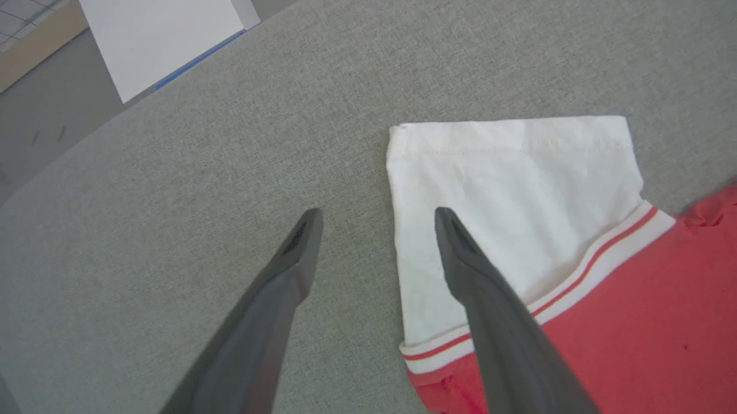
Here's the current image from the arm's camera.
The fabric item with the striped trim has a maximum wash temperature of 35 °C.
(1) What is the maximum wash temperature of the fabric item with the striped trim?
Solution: Its maximum wash temperature is 35 °C.
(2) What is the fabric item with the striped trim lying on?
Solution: It is lying on a grey, fabric-like surface.
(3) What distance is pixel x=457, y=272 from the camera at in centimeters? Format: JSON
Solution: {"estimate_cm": 8.5}
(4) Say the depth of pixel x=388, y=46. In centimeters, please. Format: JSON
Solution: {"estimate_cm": 16.5}
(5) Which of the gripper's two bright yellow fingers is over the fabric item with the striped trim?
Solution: The right one, but the fingers are dark grey, not yellow.
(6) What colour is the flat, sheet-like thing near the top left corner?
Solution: The flat, sheet-like thing is white.
